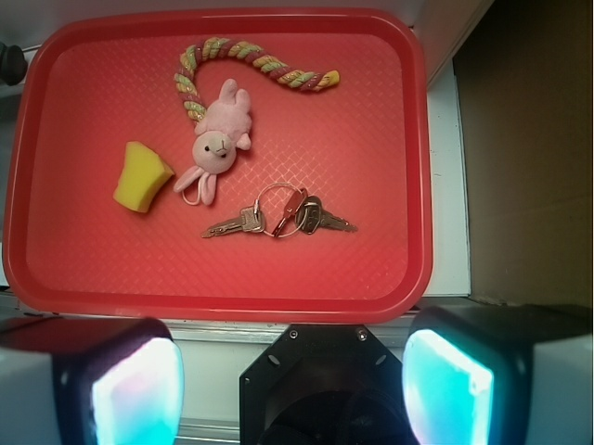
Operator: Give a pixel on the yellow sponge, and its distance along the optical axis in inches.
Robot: (142, 175), 12.3 inches
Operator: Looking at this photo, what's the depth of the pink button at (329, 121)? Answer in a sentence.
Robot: This image doesn't seem to have a pink button in it.
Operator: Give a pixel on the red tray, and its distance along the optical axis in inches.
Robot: (371, 269), 12.6 inches
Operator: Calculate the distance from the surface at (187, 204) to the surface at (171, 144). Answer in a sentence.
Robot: The distance is about 2.8 inches.
